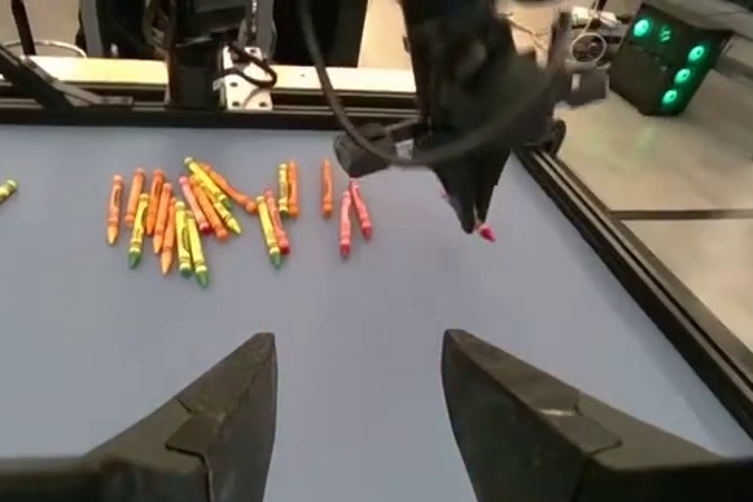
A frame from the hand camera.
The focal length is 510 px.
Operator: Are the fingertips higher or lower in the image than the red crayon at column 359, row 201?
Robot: lower
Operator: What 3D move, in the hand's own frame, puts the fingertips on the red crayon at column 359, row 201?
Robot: right: 3.5 centimeters, down: 4.5 centimeters, forward: 36.6 centimeters
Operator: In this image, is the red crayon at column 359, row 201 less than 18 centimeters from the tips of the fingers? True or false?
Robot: false
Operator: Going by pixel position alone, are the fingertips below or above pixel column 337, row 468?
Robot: above
